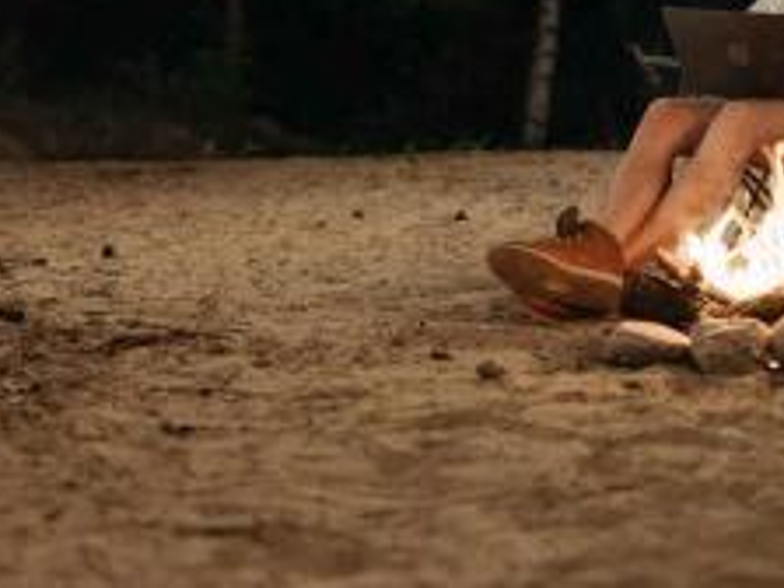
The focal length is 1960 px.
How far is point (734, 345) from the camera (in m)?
4.08
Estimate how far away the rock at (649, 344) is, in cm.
416.4
